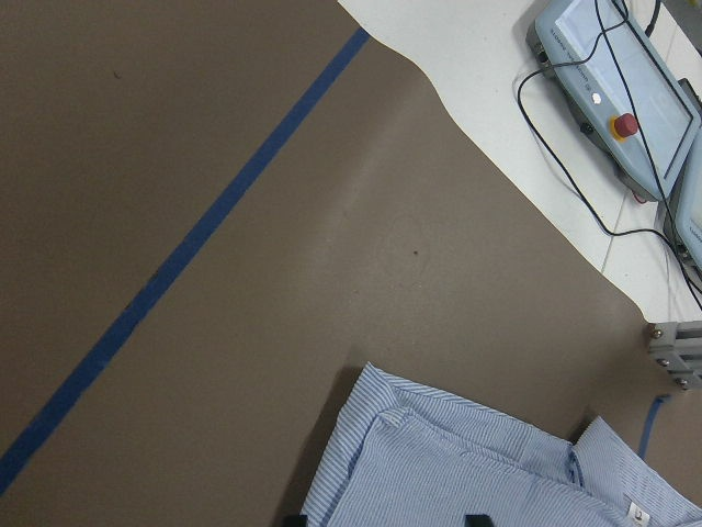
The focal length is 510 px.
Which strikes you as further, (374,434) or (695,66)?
(695,66)

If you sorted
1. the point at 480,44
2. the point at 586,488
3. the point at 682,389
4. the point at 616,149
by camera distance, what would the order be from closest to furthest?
the point at 586,488, the point at 682,389, the point at 480,44, the point at 616,149

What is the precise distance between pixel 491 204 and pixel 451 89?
0.22 metres

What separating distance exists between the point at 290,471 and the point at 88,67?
0.795ft

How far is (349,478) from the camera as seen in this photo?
297 mm

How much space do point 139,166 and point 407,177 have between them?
0.592ft

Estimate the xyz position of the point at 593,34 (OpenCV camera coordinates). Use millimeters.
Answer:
(321, -307, 674)

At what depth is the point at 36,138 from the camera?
0.817 feet

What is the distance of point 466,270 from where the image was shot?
1.240 ft

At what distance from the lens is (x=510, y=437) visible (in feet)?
1.20

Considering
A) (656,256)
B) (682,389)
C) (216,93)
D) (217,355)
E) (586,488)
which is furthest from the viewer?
(656,256)

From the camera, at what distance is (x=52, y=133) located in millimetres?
254

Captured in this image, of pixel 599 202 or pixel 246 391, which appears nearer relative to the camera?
pixel 246 391

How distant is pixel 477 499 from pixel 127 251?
269 millimetres

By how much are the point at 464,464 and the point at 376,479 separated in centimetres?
7.0

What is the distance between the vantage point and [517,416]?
14.74 inches

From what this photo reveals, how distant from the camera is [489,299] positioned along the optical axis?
38.4 centimetres

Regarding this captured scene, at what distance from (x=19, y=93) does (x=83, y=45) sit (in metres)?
0.04

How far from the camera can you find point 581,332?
0.43 metres

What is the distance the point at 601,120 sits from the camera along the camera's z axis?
2.135 ft

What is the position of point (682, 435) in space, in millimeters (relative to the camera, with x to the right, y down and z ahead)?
(310, 158, 475)

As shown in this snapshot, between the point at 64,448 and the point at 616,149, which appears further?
the point at 616,149

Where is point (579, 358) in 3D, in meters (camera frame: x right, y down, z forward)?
(0.189, 0.076, 0.422)
